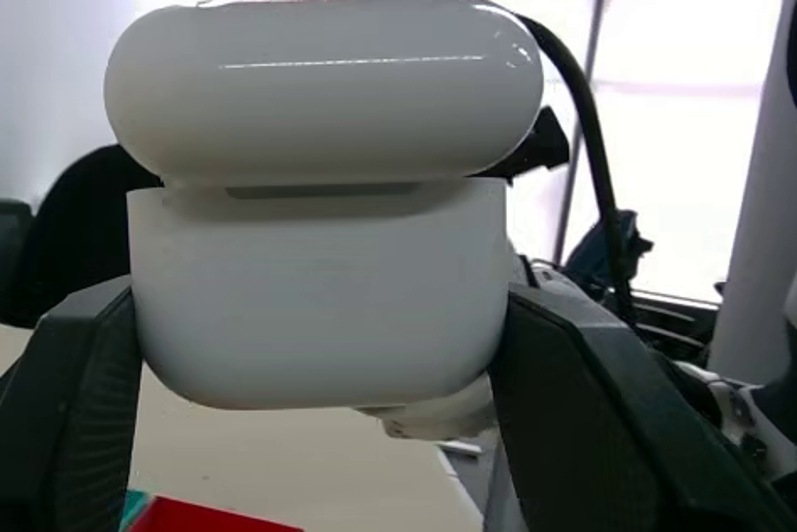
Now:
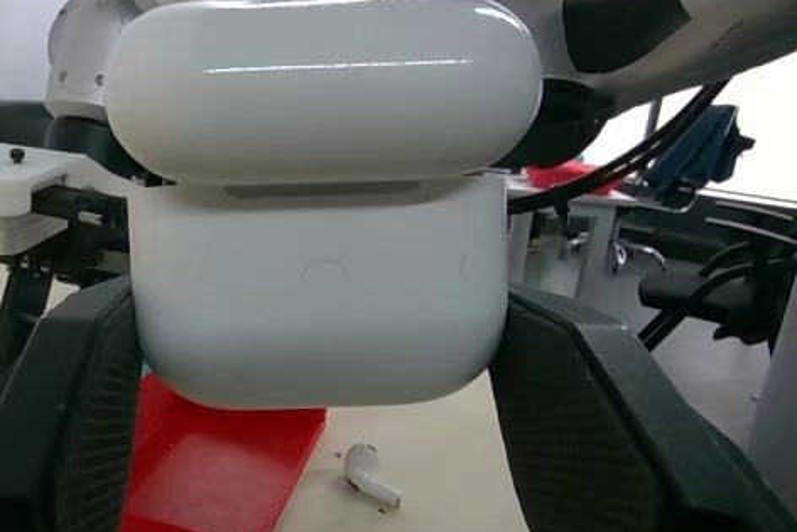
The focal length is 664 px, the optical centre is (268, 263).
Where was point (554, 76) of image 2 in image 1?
hidden
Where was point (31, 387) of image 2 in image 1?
on the gripper
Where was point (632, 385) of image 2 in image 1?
on the gripper
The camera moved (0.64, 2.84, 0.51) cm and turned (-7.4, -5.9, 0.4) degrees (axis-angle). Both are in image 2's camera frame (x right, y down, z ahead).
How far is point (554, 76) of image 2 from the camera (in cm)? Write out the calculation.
Same point in image 1: hidden, so can't triangulate
Depth by eye ≈ 30.6 cm
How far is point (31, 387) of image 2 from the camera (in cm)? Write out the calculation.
Same point in image 1: it moves with the camera, so can't triangulate
Depth by eye ≈ 6.7 cm
